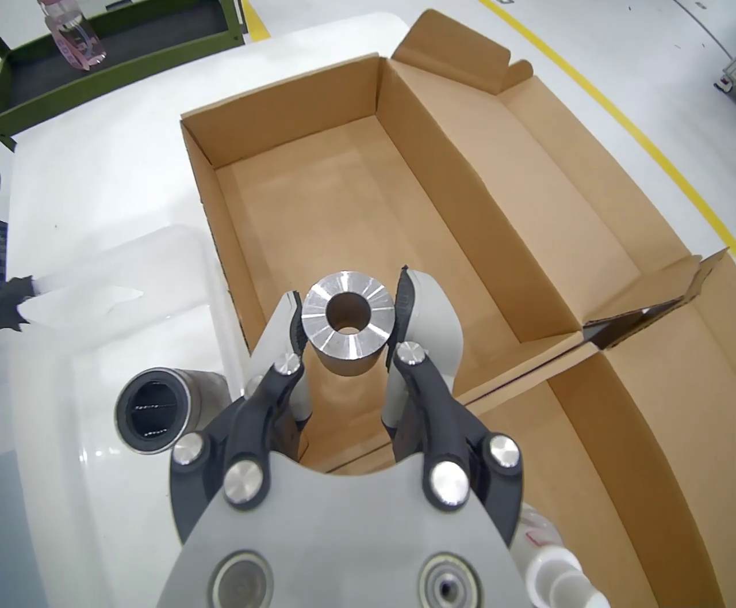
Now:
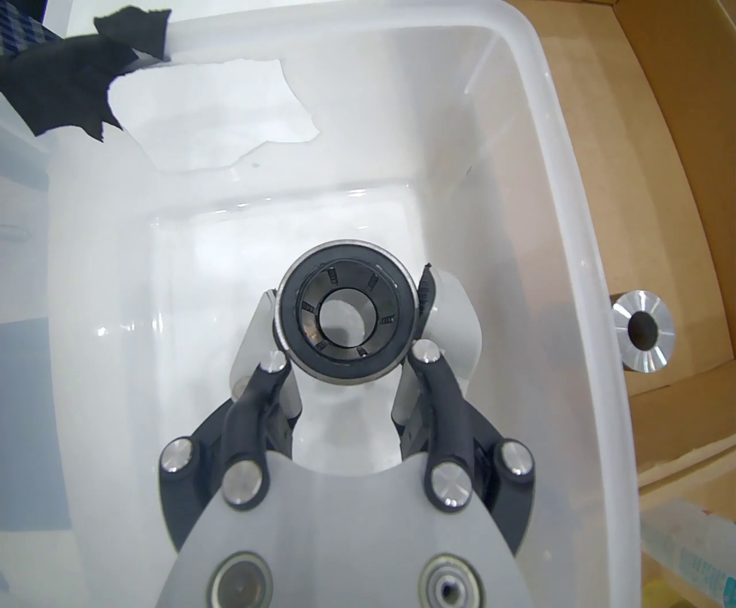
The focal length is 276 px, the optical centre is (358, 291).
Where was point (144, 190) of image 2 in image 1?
[59, 343]
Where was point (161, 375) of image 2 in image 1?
[85, 462]
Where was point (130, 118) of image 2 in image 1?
[35, 314]
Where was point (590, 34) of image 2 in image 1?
[354, 148]
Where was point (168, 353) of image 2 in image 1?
[88, 446]
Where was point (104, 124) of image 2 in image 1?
[20, 324]
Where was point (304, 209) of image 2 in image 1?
[166, 327]
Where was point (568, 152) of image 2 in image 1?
[215, 294]
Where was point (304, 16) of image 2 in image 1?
[91, 261]
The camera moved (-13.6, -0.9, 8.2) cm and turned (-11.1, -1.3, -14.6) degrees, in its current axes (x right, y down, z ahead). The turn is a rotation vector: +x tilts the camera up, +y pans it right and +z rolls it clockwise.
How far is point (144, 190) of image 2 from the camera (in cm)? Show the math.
In image 1: (59, 343)
Lens distortion: too large to triangulate
Depth ≈ 14.6 cm
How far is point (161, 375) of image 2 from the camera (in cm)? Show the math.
In image 1: (85, 462)
Lens distortion: too large to triangulate
Depth ≈ 15.7 cm
